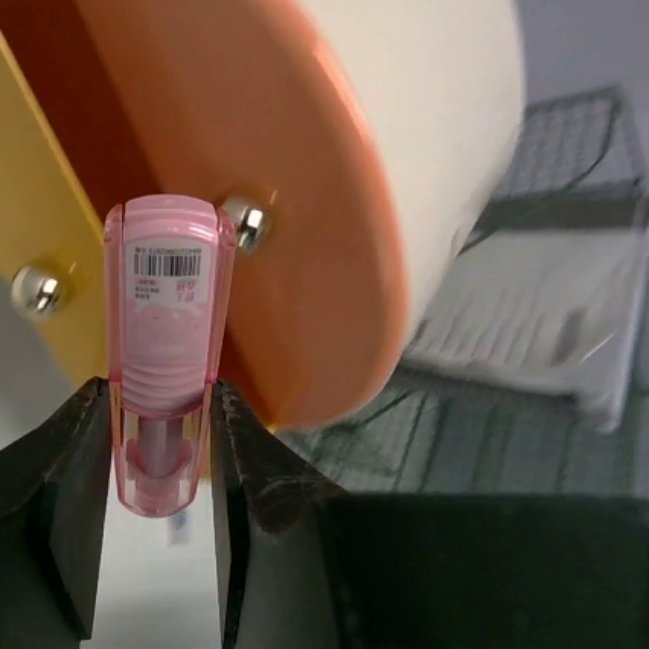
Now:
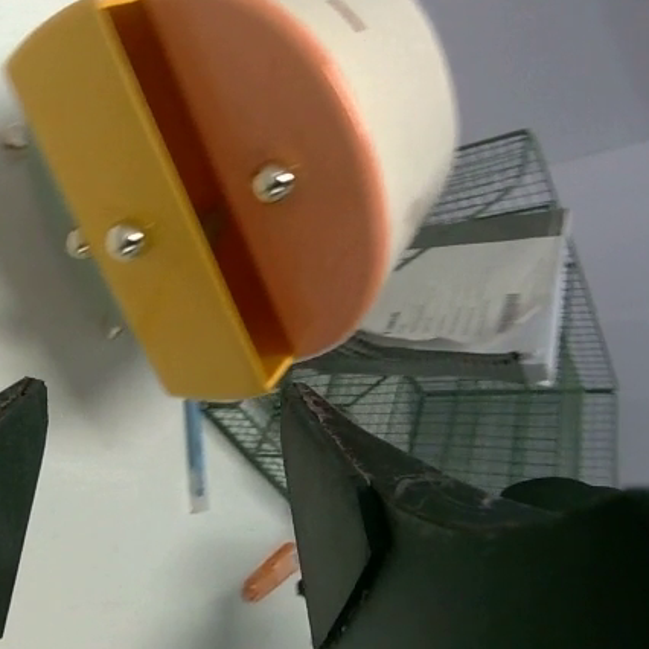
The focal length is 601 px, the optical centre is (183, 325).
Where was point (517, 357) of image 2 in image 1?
[574, 400]
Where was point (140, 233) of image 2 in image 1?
[56, 282]
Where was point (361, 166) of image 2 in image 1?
[370, 205]
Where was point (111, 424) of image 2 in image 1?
hidden
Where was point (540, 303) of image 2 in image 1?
[611, 329]
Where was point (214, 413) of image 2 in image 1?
hidden
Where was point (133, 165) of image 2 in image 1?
[38, 187]
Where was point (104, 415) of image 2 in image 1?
hidden
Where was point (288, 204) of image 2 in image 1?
[264, 246]
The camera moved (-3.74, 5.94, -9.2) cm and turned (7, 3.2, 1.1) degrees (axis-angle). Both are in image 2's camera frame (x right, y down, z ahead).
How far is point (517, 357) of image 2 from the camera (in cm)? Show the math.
Same point in image 1: (574, 400)
Lens distortion: small
Without the rotation = (574, 400) rotated by (-7, -3.2, -1.1) degrees = (538, 465)
Parallax in y = 465 - 357 = 108 px
Pixels from centre = 465 - 325 = 140 px
Depth = (focal length · move down - pixels from centre · move ahead) / parallax = (601 · 5.94 - 140 · (-9.2)) / 108 = (3569.94 - (-1288)) / 108 = 4857.94 / 108 = 45.0 cm
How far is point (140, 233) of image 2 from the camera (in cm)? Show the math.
Same point in image 1: (56, 282)
Lens distortion: small
Without the rotation = (56, 282) rotated by (-7, -3.2, -1.1) degrees = (20, 358)
Parallax in y = 358 - 233 = 125 px
Pixels from centre = 358 - 325 = 33 px
Depth = (focal length · move down - pixels from centre · move ahead) / parallax = (601 · 5.94 - 33 · (-9.2)) / 125 = (3569.94 - (-303.6)) / 125 = 3873.54 / 125 = 31.0 cm
